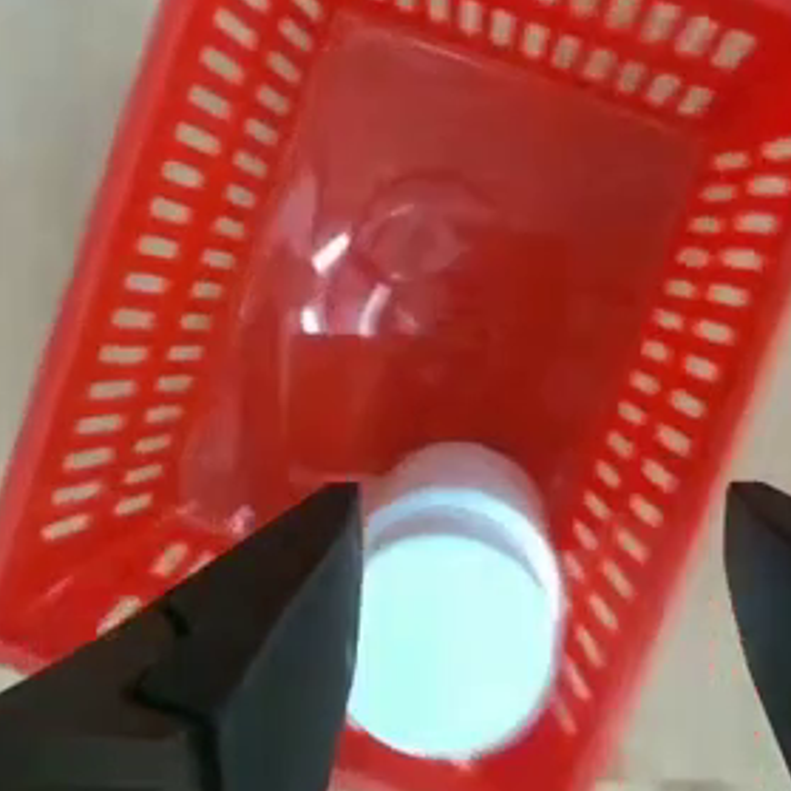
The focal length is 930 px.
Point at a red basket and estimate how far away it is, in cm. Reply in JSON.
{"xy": [455, 55], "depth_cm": 20.2}
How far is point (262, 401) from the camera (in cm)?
21.1
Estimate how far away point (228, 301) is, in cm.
20.3
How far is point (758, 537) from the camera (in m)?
0.10
